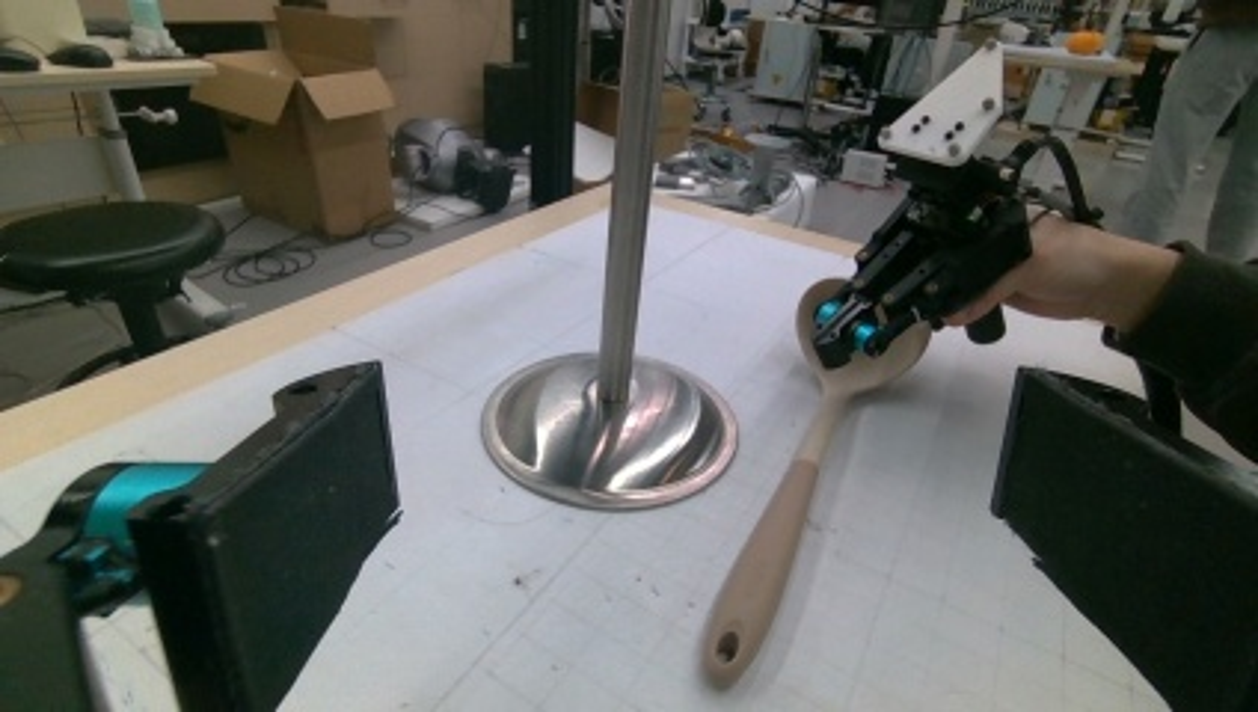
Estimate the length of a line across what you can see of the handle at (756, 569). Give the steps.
True span ≈ 2.1 cm
Edge pixels: (736, 562), (783, 580)
Span in pixels = √((783 − 736)² + (580 − 562)²) = 50 px
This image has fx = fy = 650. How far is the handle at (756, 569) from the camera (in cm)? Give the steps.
Distance from the camera = focal length × true span / span in pixels = 650 × 2.1 / 50 = 27.3 cm
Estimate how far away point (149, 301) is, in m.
1.114
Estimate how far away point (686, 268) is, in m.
0.618
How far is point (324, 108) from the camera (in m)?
2.004
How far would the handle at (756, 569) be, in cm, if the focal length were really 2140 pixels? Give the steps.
Distance from the camera = focal length × true span / span in pixels = 2140 × 2.1 / 50 = 89.9 cm
